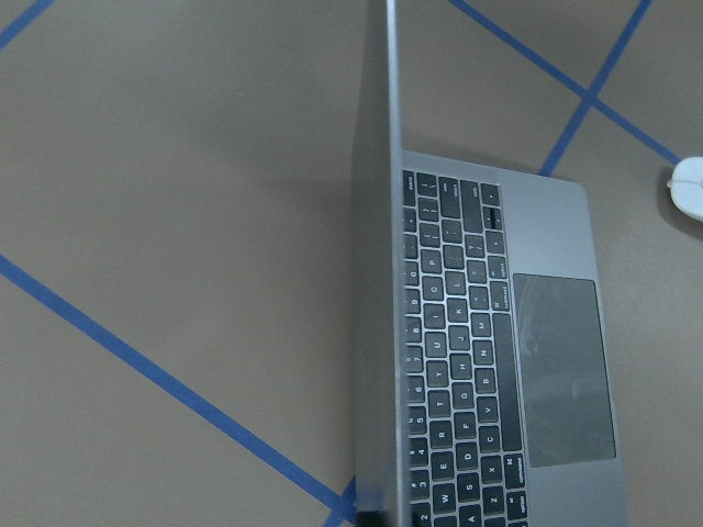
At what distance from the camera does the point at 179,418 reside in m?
0.346

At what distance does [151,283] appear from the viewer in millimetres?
363

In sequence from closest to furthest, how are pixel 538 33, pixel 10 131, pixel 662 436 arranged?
pixel 10 131 → pixel 662 436 → pixel 538 33

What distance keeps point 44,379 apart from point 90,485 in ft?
0.249

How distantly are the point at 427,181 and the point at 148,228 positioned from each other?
8.23 inches

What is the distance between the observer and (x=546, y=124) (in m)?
0.461

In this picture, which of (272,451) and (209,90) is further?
(209,90)

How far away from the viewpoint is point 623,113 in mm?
480

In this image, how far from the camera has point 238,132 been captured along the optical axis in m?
0.405

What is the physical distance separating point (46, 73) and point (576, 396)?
1.521ft

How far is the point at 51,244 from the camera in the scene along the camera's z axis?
35.6 centimetres

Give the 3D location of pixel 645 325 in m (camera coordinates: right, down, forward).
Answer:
(0.248, 0.051, 0.430)

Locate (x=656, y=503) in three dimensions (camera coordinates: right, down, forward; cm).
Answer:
(23.8, 18.6, 39.5)

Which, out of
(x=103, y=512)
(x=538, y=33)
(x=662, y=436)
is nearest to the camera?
(x=103, y=512)

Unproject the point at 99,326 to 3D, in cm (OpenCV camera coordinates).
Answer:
(-17.2, 4.2, 34.9)

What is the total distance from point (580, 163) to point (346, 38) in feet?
0.767

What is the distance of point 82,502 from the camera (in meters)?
0.325

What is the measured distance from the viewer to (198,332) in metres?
0.362

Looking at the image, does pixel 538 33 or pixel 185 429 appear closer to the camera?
pixel 185 429

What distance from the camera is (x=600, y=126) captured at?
0.471m

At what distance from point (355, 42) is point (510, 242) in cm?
21.8

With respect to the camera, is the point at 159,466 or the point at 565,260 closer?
the point at 159,466

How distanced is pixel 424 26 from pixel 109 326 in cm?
36.3
